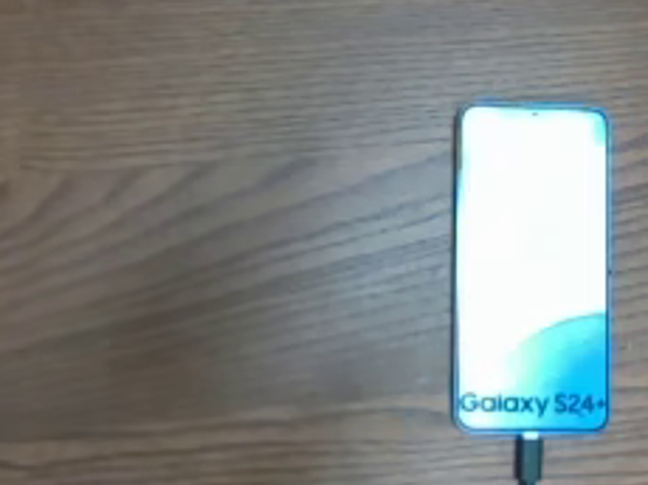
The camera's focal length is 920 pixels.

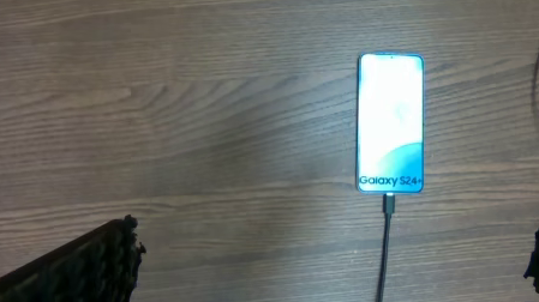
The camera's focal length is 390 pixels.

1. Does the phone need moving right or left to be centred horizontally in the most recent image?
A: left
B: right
A
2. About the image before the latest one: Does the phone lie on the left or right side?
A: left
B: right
B
